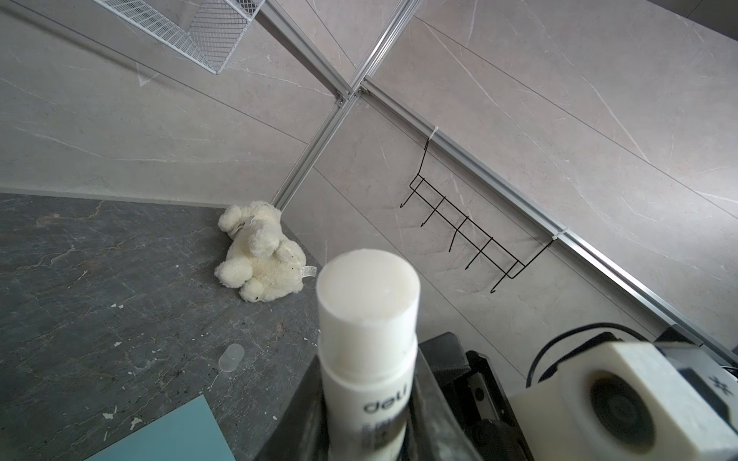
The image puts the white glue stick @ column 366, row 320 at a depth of 5.0 centimeters.
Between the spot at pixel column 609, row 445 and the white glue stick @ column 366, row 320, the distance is 11.4 centimeters.
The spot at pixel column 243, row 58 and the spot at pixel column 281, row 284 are 42.0 centimeters apart.
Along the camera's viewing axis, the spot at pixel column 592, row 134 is 57.6 centimeters out.
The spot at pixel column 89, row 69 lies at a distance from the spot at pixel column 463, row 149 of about 69.8 centimeters.
